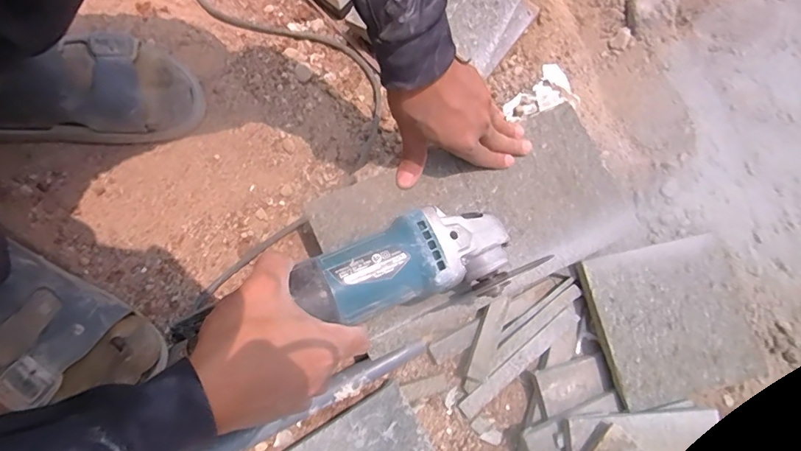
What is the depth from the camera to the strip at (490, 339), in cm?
44.7
